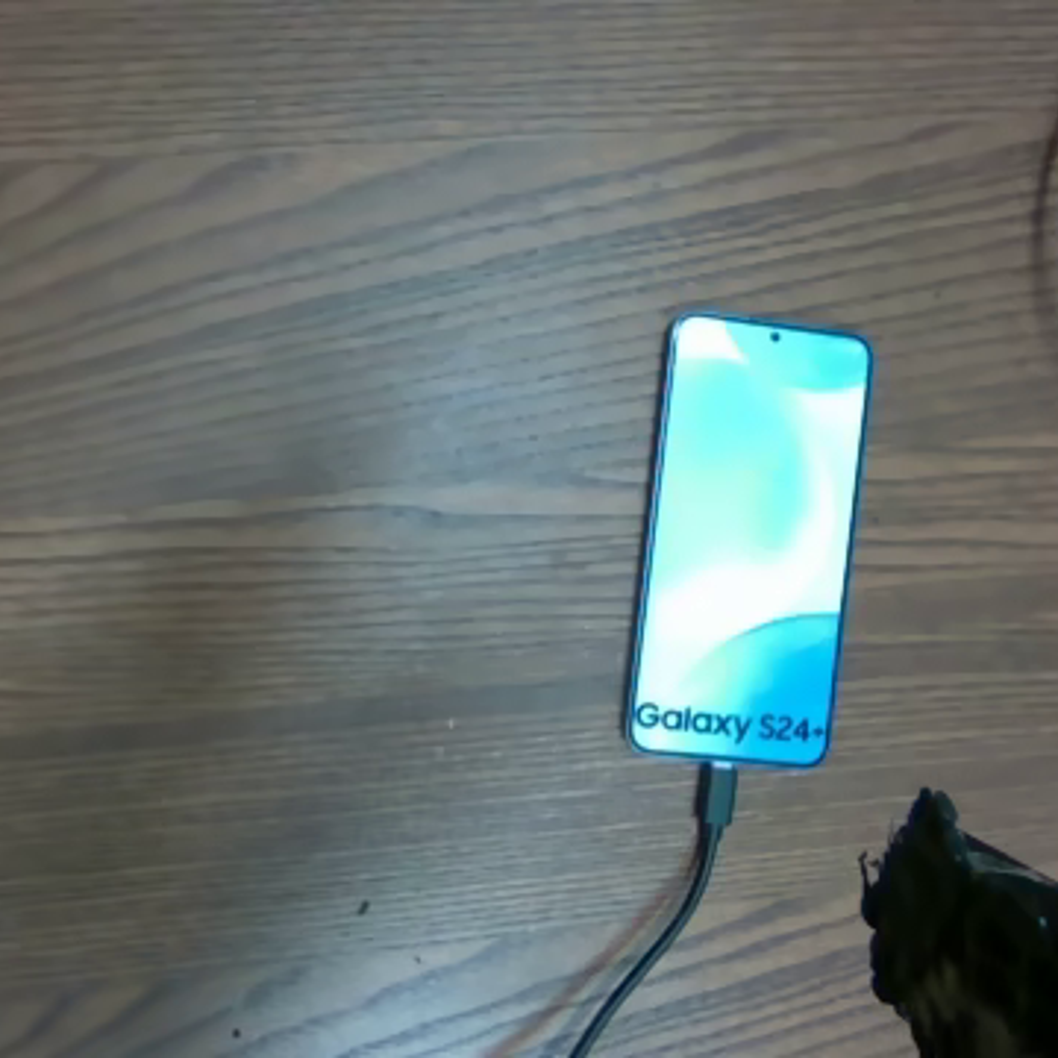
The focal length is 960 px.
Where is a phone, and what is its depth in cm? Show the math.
Pixel: (768, 380)
Edge pixels: (725, 758), (773, 323)
Size in pixels = √((773 − 725)² + (758 − 323)²) = 438 px
Physical size ≈ 15.6 cm
Distance from the camera = focal length × physical size / size in pixels = 960 × 15.6 / 438 = 34.2 cm
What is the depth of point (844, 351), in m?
0.342
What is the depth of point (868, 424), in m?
0.352
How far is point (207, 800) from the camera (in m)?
0.331
